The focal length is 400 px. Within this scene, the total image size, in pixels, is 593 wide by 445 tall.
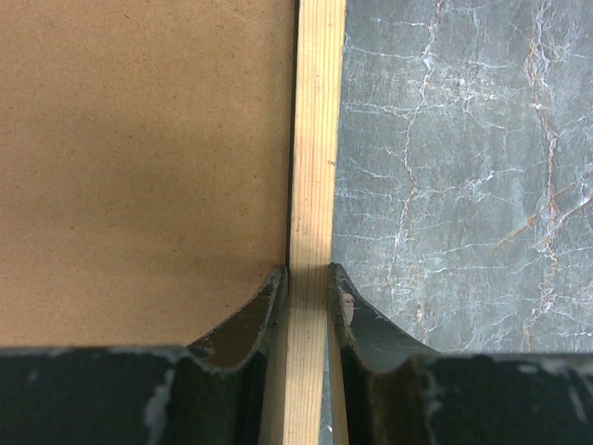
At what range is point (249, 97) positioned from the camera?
139mm

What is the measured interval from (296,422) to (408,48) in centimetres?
14.8

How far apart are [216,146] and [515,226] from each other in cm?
12.1

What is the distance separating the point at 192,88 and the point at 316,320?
3.65 inches

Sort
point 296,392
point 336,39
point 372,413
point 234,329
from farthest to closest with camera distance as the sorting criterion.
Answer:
point 296,392 > point 336,39 > point 234,329 > point 372,413

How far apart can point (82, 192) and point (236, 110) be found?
63 mm

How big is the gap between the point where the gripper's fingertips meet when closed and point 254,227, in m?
0.03

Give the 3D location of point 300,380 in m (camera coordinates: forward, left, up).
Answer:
(0.152, -0.002, -0.060)

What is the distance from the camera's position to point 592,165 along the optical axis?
0.15m

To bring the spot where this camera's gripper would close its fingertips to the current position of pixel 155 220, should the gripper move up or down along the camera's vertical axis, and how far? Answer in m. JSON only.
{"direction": "up", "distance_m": 0.020}

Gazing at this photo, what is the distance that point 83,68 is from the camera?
0.449 ft

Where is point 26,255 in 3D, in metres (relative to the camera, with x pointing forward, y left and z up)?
(0.151, 0.100, -0.012)

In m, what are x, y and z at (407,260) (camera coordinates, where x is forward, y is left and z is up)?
(0.161, -0.045, -0.016)

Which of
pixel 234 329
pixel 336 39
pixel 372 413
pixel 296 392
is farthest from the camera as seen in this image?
pixel 296 392

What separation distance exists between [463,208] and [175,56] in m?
0.12

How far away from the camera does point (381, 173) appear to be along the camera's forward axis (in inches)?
6.05

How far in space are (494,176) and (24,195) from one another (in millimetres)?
175

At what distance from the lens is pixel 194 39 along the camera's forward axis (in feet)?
0.44

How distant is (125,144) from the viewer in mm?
142

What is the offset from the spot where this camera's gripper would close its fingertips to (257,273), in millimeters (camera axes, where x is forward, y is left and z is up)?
(3, 19, 0)

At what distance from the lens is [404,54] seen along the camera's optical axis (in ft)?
0.47

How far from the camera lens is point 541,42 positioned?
14.3cm

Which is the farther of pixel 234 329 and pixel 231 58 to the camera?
pixel 231 58

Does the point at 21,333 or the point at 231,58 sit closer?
the point at 231,58

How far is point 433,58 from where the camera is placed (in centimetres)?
14.5

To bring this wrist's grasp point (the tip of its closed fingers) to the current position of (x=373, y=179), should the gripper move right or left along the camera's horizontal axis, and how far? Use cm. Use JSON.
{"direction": "right", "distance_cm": 2.6}
